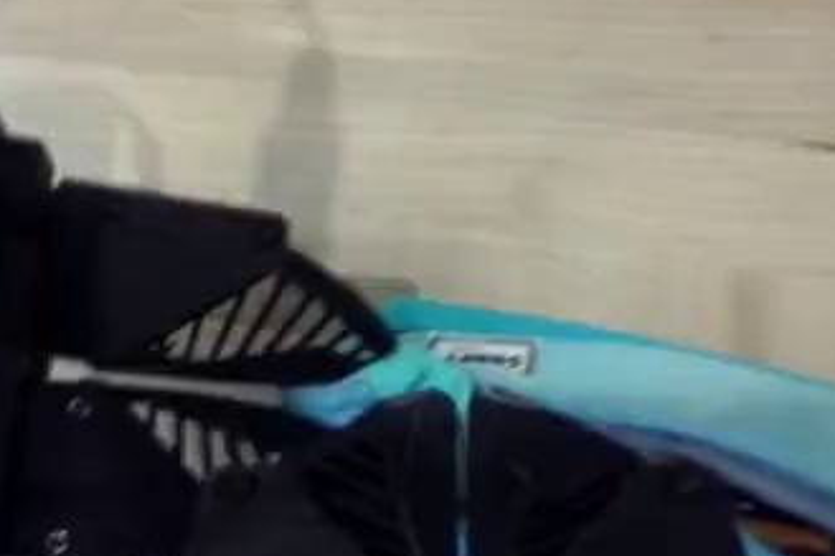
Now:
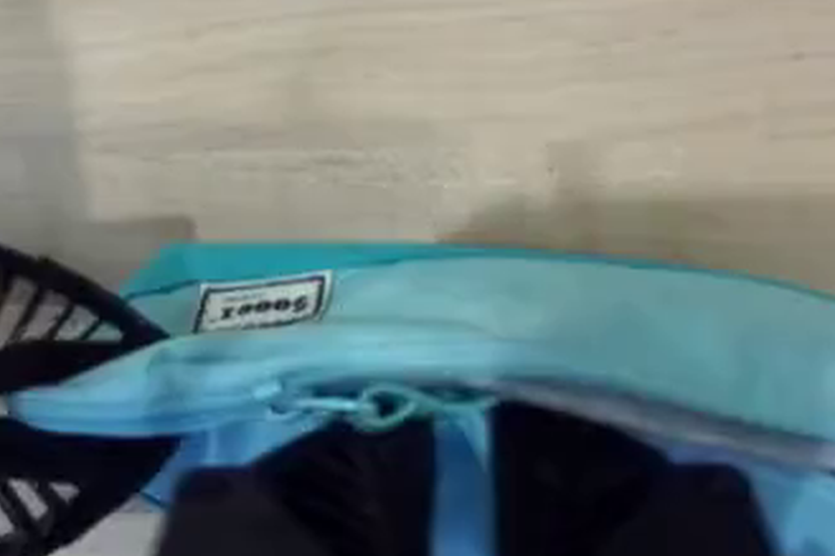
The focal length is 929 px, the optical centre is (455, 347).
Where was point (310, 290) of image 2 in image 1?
[523, 352]
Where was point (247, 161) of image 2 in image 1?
[471, 241]
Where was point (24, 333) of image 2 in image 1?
[311, 341]
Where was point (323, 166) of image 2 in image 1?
[534, 255]
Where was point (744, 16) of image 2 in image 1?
out of view
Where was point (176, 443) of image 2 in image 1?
hidden
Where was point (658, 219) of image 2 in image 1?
[818, 346]
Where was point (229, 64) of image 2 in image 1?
[470, 161]
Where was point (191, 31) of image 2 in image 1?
[444, 130]
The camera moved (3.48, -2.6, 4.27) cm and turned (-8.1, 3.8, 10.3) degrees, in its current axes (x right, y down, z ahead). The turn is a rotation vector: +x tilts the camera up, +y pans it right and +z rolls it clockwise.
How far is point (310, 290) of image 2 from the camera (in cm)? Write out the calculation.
Same point in image 1: (523, 352)
Lens distortion: small
Corrected for the turn = (523, 352) rotated by (8.1, -3.8, -10.3) degrees = (450, 214)
Disparity in x = 450 - 310 = 140 px
Pixels from centre = 450 - 455 = -5 px
Depth = (focal length × move right - pixels from centre × move ahead) / disparity = (929 × 3.48 - (-5) × 4.27) / 140 = (3232.92 - (-21.35)) / 140 = 3254.27 / 140 = 23.2 cm
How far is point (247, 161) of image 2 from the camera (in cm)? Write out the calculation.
Same point in image 1: (471, 241)
Lens distortion: small
Corrected for the turn = (471, 241) rotated by (8.1, -3.8, -10.3) degrees = (377, 110)
Disparity in x = 377 - 247 = 130 px
Pixels from centre = 377 - 455 = -78 px
Depth = (focal length × move right - pixels from centre × move ahead) / disparity = (929 × 3.48 - (-78) × 4.27) / 130 = (3232.92 - (-333.06)) / 130 = 3565.98 / 130 = 27.4 cm
